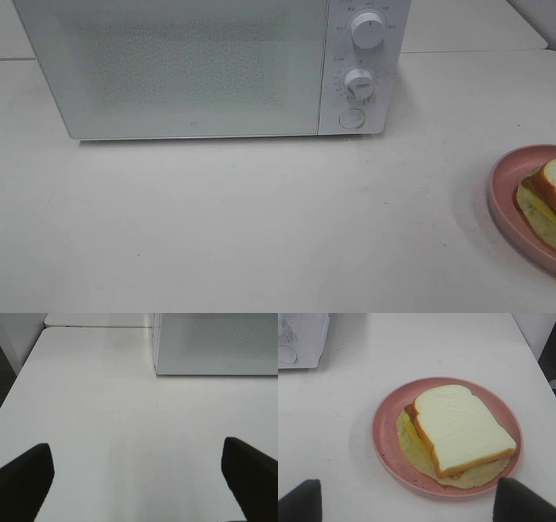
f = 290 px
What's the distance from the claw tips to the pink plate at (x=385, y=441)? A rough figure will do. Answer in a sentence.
Measured from the fingertips, the pink plate at (x=385, y=441) is 0.31 meters away.

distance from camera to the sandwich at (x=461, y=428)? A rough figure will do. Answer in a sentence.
In camera coordinates, the sandwich at (x=461, y=428) has a depth of 0.38 meters.

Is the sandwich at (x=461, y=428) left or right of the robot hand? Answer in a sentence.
The lateral correction needed for the sandwich at (x=461, y=428) is to the right.

